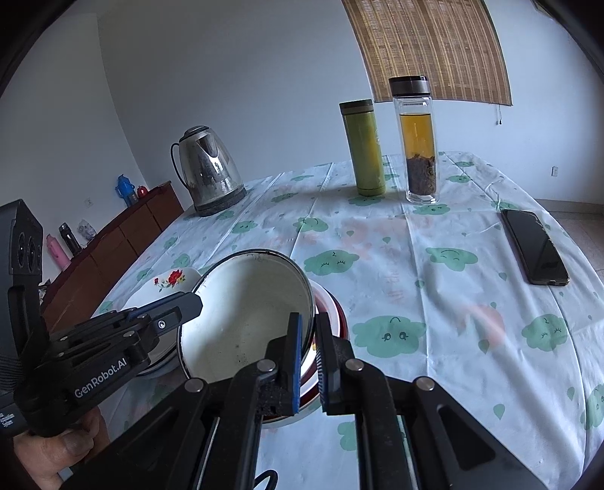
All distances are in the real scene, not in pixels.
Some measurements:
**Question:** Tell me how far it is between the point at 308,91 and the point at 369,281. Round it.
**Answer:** 1.66 metres

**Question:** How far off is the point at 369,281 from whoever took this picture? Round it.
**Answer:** 0.25 metres

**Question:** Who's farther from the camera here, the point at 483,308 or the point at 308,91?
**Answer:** The point at 308,91

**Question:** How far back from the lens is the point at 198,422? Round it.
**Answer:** 0.05 metres

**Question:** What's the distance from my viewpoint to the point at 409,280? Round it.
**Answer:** 0.24 metres

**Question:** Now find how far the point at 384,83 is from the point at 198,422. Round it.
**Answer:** 1.85 metres

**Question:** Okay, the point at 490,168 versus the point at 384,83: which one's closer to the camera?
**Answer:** The point at 490,168

